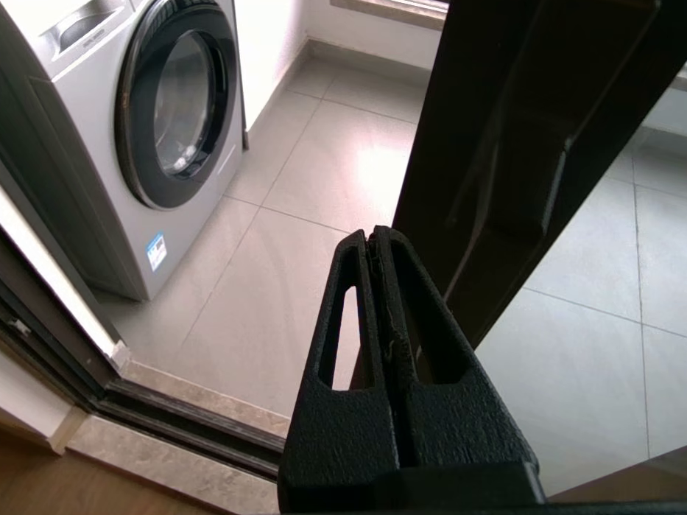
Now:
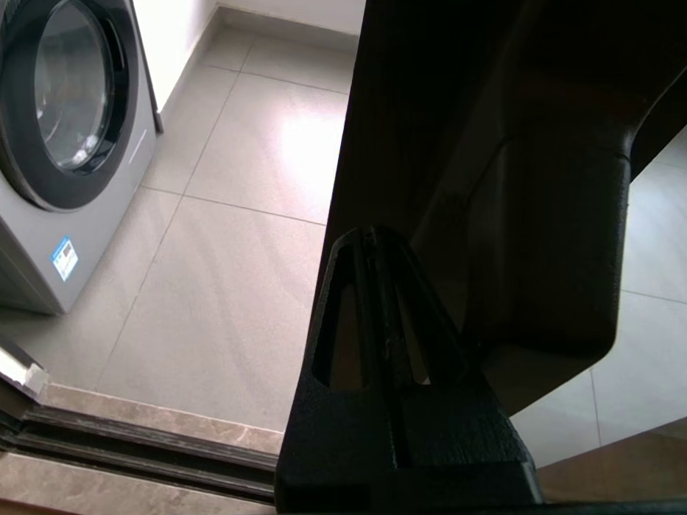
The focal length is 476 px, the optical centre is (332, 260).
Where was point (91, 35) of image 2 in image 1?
[201, 61]
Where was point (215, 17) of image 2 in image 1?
[304, 49]
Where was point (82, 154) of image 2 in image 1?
[181, 161]
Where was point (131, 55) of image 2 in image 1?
[231, 79]
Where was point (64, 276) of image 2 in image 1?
[154, 267]
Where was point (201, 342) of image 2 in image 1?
[264, 340]
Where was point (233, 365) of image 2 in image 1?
[290, 365]
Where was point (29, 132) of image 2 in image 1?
[145, 140]
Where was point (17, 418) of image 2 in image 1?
[102, 386]
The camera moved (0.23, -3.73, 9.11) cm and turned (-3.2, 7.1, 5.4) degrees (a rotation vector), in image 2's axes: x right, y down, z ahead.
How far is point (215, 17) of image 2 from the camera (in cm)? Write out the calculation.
Same point in image 1: (304, 49)
Lens distortion: small
With the camera's turn undone = (304, 49) rotated by (3.2, -7.1, -5.4) degrees = (220, 19)
Disparity in x = 220 − 215 = 5 px, too small to triangulate
Estimated depth ≈ 194.1 cm
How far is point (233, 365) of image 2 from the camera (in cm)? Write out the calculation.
Same point in image 1: (290, 365)
Lens distortion: small
With the camera's turn undone = (290, 365) rotated by (3.2, -7.1, -5.4) degrees = (239, 345)
Disparity in y = 345 − 365 = -20 px
Pixels from centre = 345 − 260 = 85 px
Depth = (focal length × move down − pixels from centre × move ahead) ÷ disparity = (476 × (-3.73) − 85 × 9.11) ÷ (-20) = (-1775.48 − 774.35) ÷ (-20) = -2549.83 ÷ (-20) = 127.5 cm
